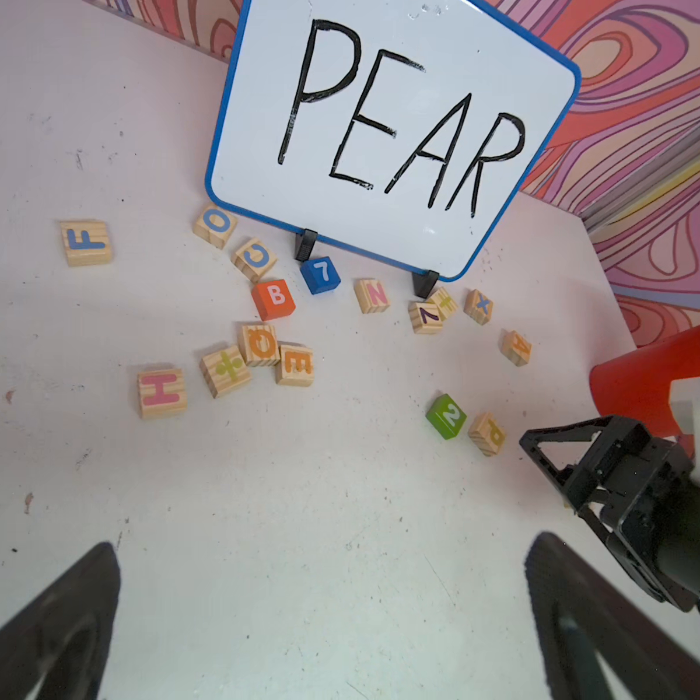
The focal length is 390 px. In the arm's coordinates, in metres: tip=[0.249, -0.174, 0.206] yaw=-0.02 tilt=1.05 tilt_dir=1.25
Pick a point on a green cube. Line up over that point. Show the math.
Green cube: pixel (447, 416)
Where the gripper would land: (167, 572)
Gap right in the picture ≈ 0.236 m
Gap up in the picture ≈ 0.124 m
Picture right, in the arm's axes = (cos(yaw), sin(yaw)) = (cos(-0.02), sin(-0.02)) = (1.000, -0.020)
Picture up, in the arm's axes = (-sin(yaw), cos(yaw)) = (0.020, 1.000)
Move = gap right × picture right + gap up × picture up = 0.236 × (1.000, -0.020) + 0.124 × (0.020, 1.000) = (0.238, 0.119) m
New position = tip + move = (0.249, -0.174) + (0.238, 0.119) = (0.487, -0.055) m
Distance to move = √(0.238² + 0.119²) = 0.266 m
Lined up to begin with (within 0.02 m)? 0.266 ≥ 0.02, so no
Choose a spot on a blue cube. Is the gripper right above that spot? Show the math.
Blue cube: pixel (319, 270)
Where the gripper would land: (167, 572)
Gap right in the picture ≈ 0.098 m
Gap up in the picture ≈ 0.240 m
Picture right, in the arm's axes = (cos(yaw), sin(yaw)) = (cos(-0.02), sin(-0.02)) = (1.000, -0.020)
Picture up, in the arm's axes = (-sin(yaw), cos(yaw)) = (0.020, 1.000)
Move = gap right × picture right + gap up × picture up = 0.098 × (1.000, -0.020) + 0.240 × (0.020, 1.000) = (0.103, 0.238) m
New position = tip + move = (0.249, -0.174) + (0.103, 0.238) = (0.352, 0.064) m
Distance to move = √(0.103² + 0.238²) = 0.259 m
Lined up (within 0.02 m)? 0.259 ≥ 0.02, so no
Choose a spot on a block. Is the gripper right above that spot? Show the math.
Block: pixel (86, 237)
Where the gripper would land: (167, 572)
Gap right in the picture ≈ -0.096 m
Gap up in the picture ≈ 0.205 m
Picture right, in the arm's axes = (cos(yaw), sin(yaw)) = (cos(-0.02), sin(-0.02)) = (1.000, -0.020)
Picture up, in the arm's axes = (-sin(yaw), cos(yaw)) = (0.020, 1.000)
Move = gap right × picture right + gap up × picture up = -0.096 × (1.000, -0.020) + 0.205 × (0.020, 1.000) = (-0.092, 0.207) m
New position = tip + move = (0.249, -0.174) + (-0.092, 0.207) = (0.157, 0.033) m
Distance to move = √((-0.092)² + 0.207²) = 0.227 m
Lined up (within 0.02 m)? 0.227 ≥ 0.02, so no
